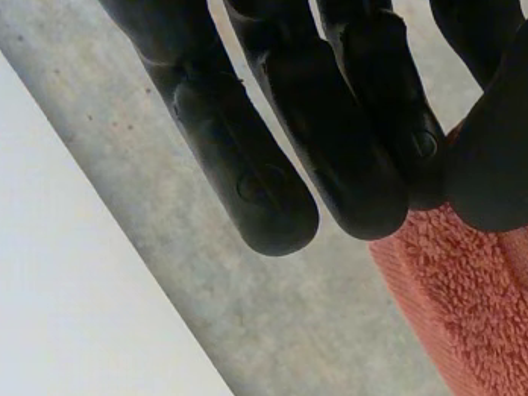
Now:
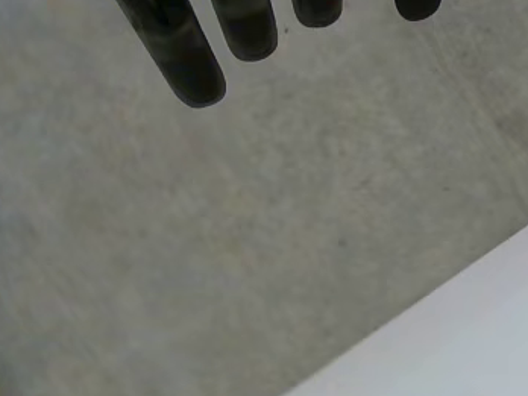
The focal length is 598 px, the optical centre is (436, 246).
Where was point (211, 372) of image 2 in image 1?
out of view
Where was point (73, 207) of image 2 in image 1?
[333, 280]
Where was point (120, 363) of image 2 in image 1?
out of view
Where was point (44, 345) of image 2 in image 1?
out of view
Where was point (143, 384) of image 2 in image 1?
out of view
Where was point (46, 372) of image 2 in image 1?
out of view
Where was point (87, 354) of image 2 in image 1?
out of view
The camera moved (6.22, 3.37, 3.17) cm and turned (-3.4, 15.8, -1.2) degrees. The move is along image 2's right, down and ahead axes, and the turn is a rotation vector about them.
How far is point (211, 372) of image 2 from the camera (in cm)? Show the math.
Same point in image 1: out of view, so can't triangulate
Depth ≈ 62.1 cm
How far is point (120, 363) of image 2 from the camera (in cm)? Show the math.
Same point in image 1: out of view, so can't triangulate
Depth ≈ 59.6 cm
